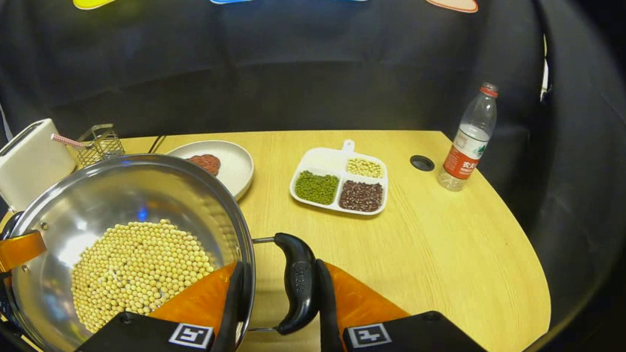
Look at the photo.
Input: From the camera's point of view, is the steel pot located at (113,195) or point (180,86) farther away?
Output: point (180,86)
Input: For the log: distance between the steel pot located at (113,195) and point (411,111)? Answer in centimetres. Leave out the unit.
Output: 65.5
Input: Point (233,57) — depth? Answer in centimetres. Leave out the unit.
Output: 45.0
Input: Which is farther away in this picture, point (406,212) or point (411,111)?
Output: point (411,111)
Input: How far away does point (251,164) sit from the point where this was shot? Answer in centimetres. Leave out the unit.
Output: 41.3
